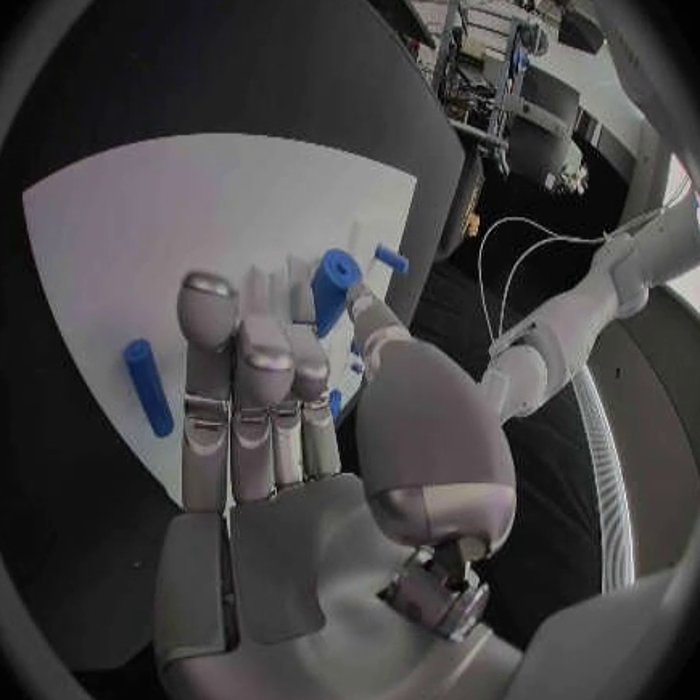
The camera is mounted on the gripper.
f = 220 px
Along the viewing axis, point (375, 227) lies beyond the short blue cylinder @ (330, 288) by 8.0cm.
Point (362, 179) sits 17.0cm from the camera.
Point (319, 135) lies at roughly 11.6cm from the camera.
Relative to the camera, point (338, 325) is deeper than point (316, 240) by 9.6cm.
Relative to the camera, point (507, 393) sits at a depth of 25.7cm.
